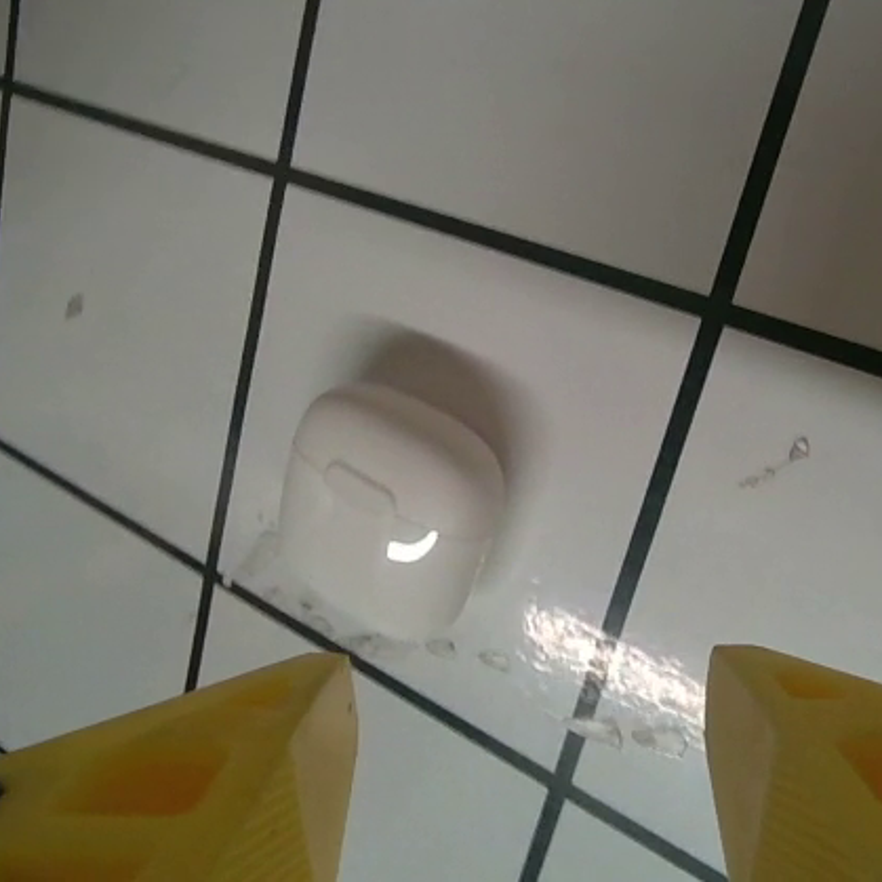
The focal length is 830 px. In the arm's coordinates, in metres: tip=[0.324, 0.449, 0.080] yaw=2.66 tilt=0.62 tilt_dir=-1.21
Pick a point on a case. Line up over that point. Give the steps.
Case: at (390, 504)
Where the gripper would land: (693, 553)
Offset right in the picture ≈ -0.050 m
Offset up in the picture ≈ 0.009 m
Picture right, in the arm's axes = (cos(yaw), sin(yaw)) = (cos(2.66), sin(2.66)) = (-0.886, 0.463)
Picture up, in the arm's axes = (-sin(yaw), cos(yaw)) = (-0.463, -0.886)
Move = offset right × picture right + offset up × picture up = -0.050 × (-0.886, 0.463) + 0.009 × (-0.463, -0.886) = (0.040, -0.031) m
New position = tip + move = (0.324, 0.449) + (0.040, -0.031) = (0.364, 0.418) m
Length of the move = √(0.040² + (-0.031)²) = 0.051 m
Lined up before the move (within 0.02 m)? 0.051 ≥ 0.02, so no
